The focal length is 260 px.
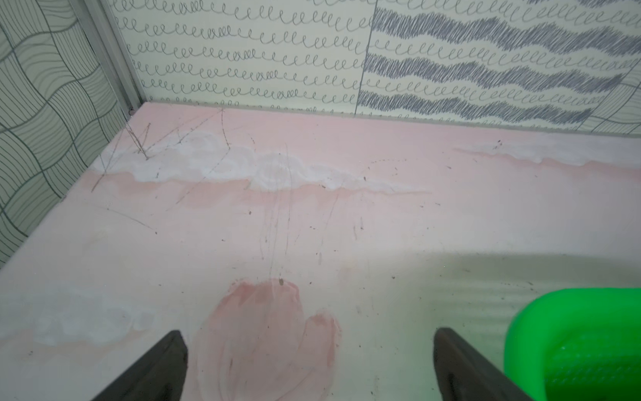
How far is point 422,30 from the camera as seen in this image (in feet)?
1.24

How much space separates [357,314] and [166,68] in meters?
0.46

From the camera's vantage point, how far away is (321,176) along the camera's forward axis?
0.34m

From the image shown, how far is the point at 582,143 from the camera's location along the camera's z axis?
1.434ft

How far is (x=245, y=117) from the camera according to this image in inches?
16.00

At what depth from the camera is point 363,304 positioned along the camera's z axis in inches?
9.17

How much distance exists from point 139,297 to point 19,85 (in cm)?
27.5

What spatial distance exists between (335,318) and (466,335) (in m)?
0.11

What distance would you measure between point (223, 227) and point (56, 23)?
0.34 m

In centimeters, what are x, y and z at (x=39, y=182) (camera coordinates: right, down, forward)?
(-34.4, -2.1, 30.0)

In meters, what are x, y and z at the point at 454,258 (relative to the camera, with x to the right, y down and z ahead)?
(0.138, 0.056, 0.273)

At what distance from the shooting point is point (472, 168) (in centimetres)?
37.1

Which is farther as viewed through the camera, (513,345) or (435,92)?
(435,92)

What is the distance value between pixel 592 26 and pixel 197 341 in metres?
0.61

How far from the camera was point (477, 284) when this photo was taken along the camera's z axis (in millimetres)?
256

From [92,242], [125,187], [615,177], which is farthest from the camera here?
[615,177]

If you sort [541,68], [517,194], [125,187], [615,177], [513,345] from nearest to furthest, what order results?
[513,345] → [125,187] → [517,194] → [615,177] → [541,68]

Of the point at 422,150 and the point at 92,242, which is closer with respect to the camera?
the point at 92,242

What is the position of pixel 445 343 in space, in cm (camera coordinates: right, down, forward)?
(4.3, 4.6, 9.1)

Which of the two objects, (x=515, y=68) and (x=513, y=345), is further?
(x=515, y=68)

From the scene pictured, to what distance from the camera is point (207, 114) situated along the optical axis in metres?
0.40

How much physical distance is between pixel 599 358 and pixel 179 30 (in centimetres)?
55.0

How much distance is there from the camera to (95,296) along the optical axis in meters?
0.22
